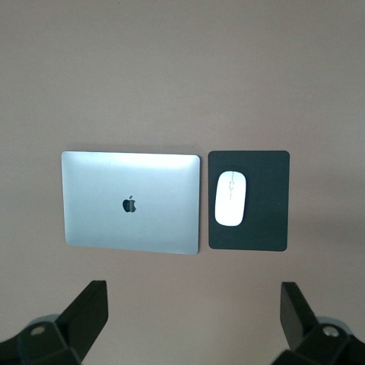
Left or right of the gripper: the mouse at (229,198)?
Right.
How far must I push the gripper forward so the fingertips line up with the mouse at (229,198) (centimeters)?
43.8 cm.
